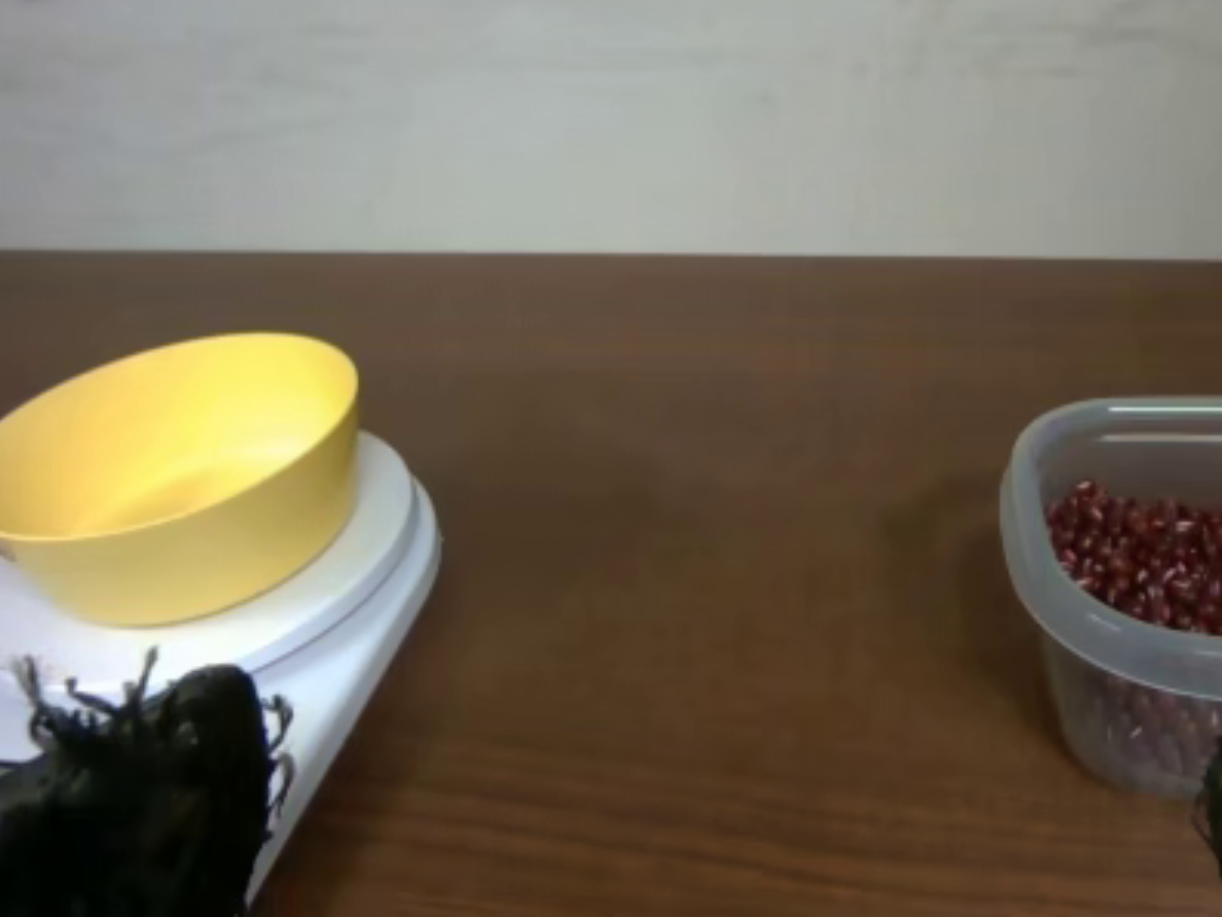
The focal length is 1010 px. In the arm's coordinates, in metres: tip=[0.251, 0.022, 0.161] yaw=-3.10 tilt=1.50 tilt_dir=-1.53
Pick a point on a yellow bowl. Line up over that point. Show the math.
Yellow bowl: pixel (155, 486)
Going straight down, the gripper lands: below the picture
Error right in the picture ≈ -0.228 m
Error up in the picture ≈ 0.230 m
Picture right, in the arm's axes = (cos(yaw), sin(yaw)) = (cos(-3.10), sin(-3.10)) = (-0.999, -0.042)
Picture up, in the arm's axes = (-sin(yaw), cos(yaw)) = (0.042, -0.999)
Move = error right · picture right + error up · picture up = -0.228 · (-0.999, -0.042) + 0.230 · (0.042, -0.999) = (0.237, -0.220) m
Target = tip + move = (0.251, 0.022) + (0.237, -0.220) = (0.488, -0.198) m
Distance to move = √(0.237² + (-0.220)²) = 0.323 m
Already lined up (within 0.02 m)? 0.323 ≥ 0.02, so no
